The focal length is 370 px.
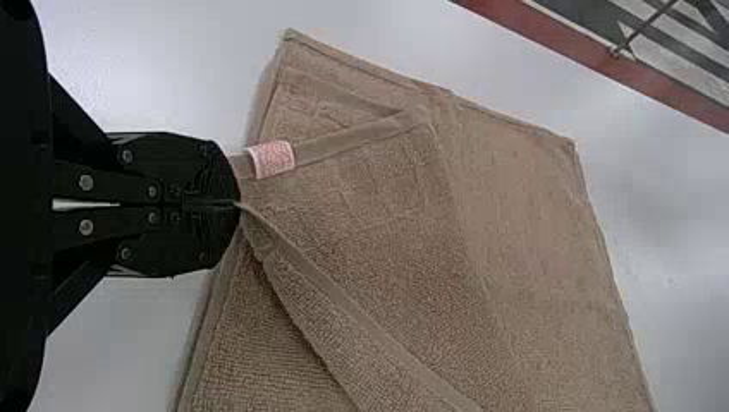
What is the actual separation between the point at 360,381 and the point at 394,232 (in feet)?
0.335

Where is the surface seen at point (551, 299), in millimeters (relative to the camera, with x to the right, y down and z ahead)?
(151, 77, 299)

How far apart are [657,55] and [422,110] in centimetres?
409.1

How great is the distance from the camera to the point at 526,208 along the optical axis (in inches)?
13.33

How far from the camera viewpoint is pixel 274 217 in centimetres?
23.5

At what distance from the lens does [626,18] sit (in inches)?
138.94

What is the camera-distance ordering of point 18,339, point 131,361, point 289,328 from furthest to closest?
point 289,328 > point 131,361 > point 18,339

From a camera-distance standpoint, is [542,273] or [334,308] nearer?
[334,308]

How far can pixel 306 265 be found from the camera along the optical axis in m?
0.230

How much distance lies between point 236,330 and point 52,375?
0.079 m

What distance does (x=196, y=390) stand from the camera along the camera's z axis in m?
0.180

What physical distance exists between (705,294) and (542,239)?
21.6cm

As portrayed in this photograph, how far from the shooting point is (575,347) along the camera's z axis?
286 mm

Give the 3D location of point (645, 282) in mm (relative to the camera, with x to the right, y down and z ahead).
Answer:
(272, 76, 356)

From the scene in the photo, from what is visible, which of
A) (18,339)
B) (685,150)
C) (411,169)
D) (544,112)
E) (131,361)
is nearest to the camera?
(18,339)

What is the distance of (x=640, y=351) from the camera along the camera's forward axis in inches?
12.25

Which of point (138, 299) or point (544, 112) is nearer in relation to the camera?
point (138, 299)

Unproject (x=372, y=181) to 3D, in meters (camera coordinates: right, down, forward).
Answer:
(0.006, -0.018, 0.280)

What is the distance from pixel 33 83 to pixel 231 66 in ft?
0.679

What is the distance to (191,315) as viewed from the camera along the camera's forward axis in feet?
0.642

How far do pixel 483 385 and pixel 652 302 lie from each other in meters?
0.221

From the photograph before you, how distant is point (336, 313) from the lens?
0.731ft

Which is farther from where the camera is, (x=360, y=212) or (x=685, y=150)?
(x=685, y=150)
